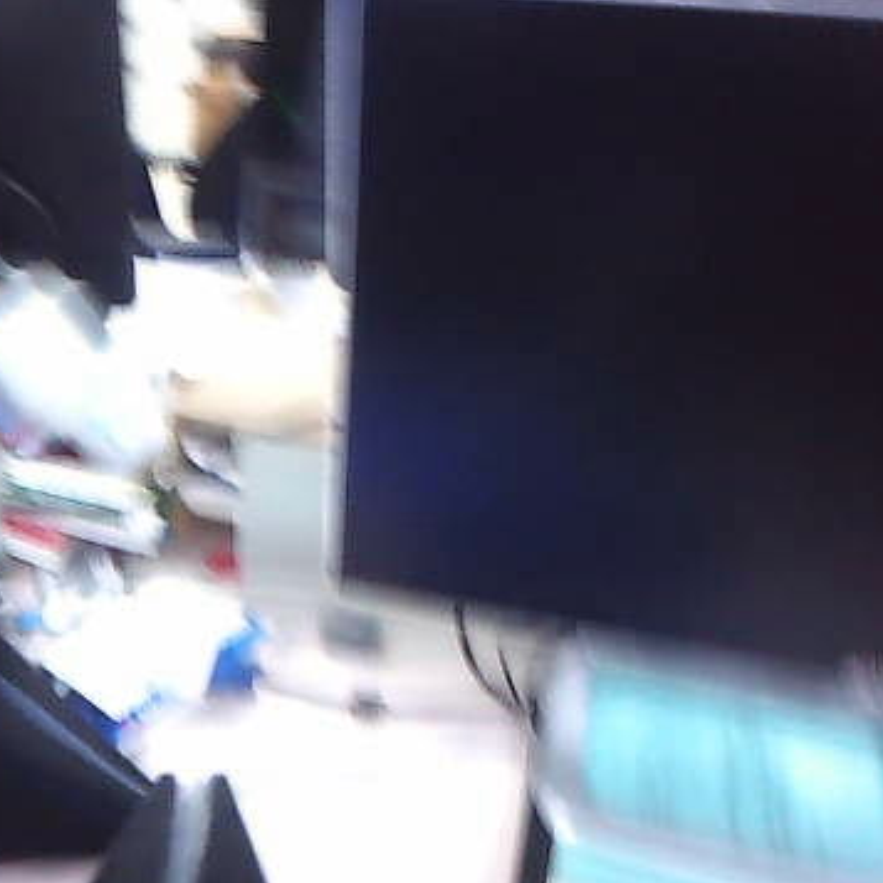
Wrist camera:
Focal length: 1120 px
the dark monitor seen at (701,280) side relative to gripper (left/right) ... Right
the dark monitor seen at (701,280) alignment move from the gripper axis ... 17.6 centimetres to the right, then 14.6 centimetres down
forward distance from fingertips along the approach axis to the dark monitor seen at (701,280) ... 37.0 centimetres
